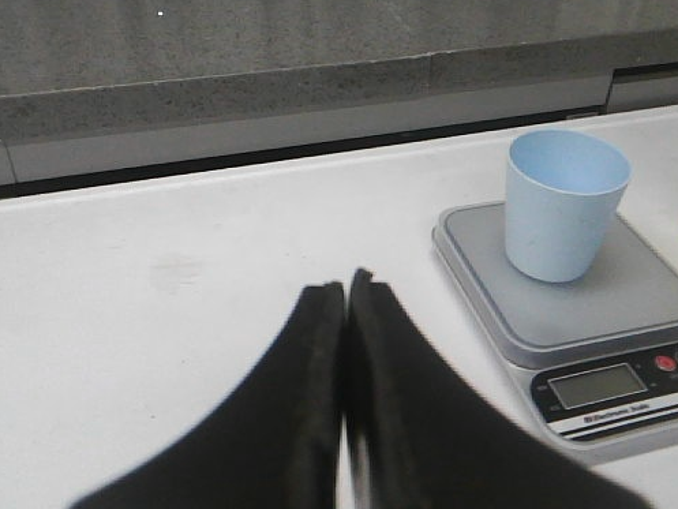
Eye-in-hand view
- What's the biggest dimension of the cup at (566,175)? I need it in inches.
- About 3.9 in.
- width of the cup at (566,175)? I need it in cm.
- About 6.6 cm.
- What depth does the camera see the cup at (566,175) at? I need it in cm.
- About 45.2 cm.
